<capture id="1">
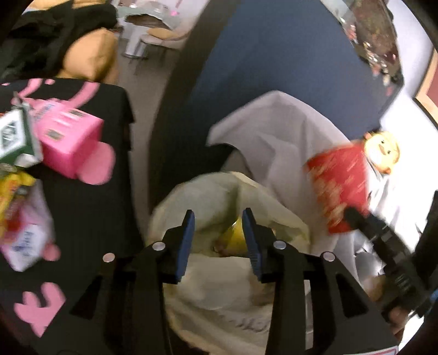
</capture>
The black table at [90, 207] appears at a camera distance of 0.146 metres.
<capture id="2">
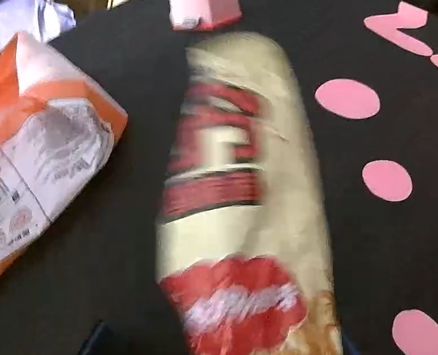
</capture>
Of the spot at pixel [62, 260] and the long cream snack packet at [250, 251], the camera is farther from the spot at pixel [62, 260].
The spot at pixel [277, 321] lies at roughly 0.086 metres from the camera.
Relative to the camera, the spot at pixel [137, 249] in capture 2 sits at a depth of 0.145 metres.
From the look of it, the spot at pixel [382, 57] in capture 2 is 0.248 metres from the camera.
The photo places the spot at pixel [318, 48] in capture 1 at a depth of 0.254 metres.
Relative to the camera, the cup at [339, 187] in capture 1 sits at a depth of 0.126 metres.
